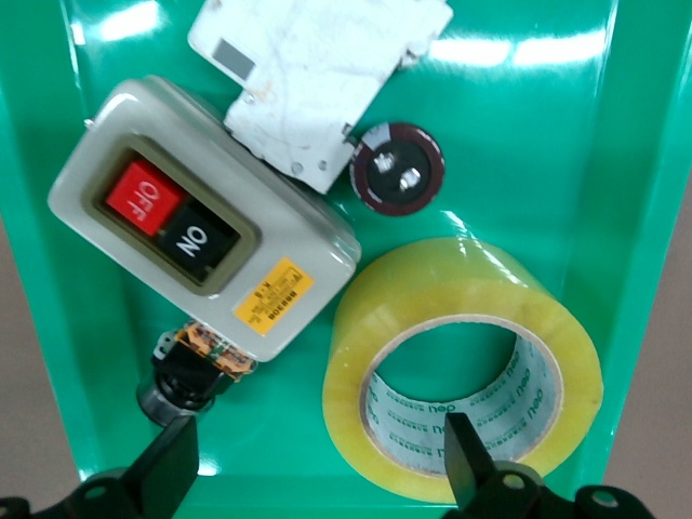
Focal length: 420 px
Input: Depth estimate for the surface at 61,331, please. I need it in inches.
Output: 7.1 inches.
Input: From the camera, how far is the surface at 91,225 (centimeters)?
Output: 13.8 centimeters.
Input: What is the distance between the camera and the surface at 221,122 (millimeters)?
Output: 148 millimeters.
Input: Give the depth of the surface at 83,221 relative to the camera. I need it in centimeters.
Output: 13.8 centimeters.
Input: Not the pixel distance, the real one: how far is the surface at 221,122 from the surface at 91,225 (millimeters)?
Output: 56 millimeters.
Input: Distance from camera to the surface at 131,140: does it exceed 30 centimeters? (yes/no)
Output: No.
